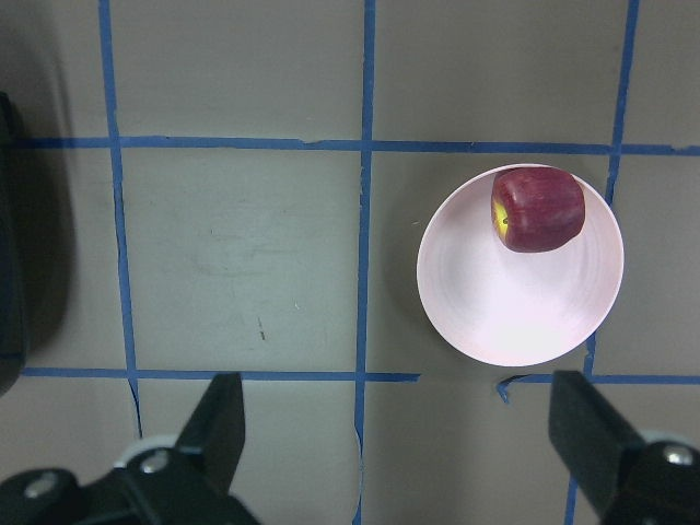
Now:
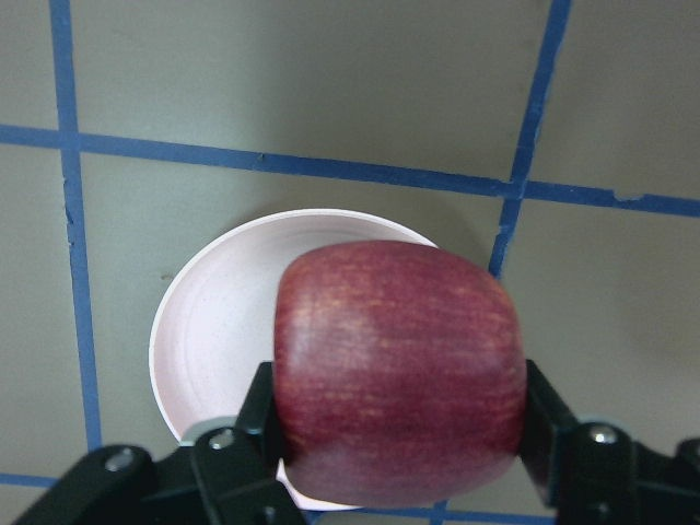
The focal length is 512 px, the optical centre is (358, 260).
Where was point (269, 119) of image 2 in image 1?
[477, 123]
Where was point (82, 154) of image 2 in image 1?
[373, 152]
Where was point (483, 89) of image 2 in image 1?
[593, 95]
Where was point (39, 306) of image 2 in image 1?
[338, 248]
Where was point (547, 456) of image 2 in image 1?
on the gripper
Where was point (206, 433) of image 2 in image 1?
on the gripper
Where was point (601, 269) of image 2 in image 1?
[670, 193]
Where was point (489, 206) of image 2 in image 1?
[602, 160]
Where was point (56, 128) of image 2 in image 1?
[360, 139]
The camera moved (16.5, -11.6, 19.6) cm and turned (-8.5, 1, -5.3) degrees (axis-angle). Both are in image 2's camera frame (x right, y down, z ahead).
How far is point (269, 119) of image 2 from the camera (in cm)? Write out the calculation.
Same point in image 1: (477, 123)
Lens distortion: small
Corrected for the turn = (477, 123) rotated by (8.5, -1, 5.3) degrees = (490, 51)
Shift in x = 490 - 269 = 221 px
Pixels from centre = 490 - 358 = 132 px
Depth = (focal length · move right - pixels from centre · move ahead) / shift = (512 · 16.5 - 132 · 19.6) / 221 = (8448 - 2587.2) / 221 = 5860.8 / 221 = 26.5 cm
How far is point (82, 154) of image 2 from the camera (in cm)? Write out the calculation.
Same point in image 1: (373, 152)
Lens distortion: small
Corrected for the turn = (373, 152) rotated by (8.5, -1, 5.3) degrees = (378, 71)
Shift in x = 378 - 82 = 296 px
Pixels from centre = 378 - 358 = 20 px
Depth = (focal length · move right - pixels from centre · move ahead) / shift = (512 · 16.5 - 20 · 19.6) / 296 = (8448 - 392) / 296 = 8056 / 296 = 27.2 cm
